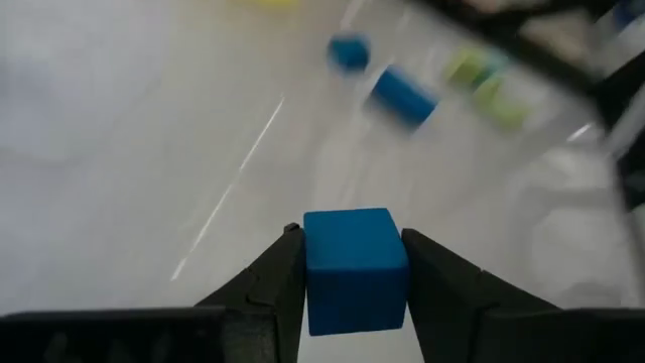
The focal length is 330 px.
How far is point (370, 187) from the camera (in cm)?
27.3
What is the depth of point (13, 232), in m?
0.174
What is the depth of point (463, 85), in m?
0.402
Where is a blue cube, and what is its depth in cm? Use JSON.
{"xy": [355, 267], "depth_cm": 8.7}
